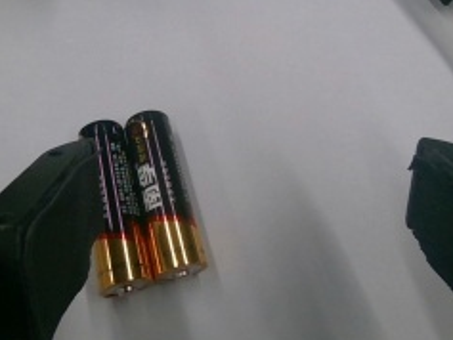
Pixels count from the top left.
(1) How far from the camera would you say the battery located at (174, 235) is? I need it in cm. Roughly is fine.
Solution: About 11cm.
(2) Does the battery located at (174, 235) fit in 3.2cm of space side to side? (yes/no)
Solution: Yes.
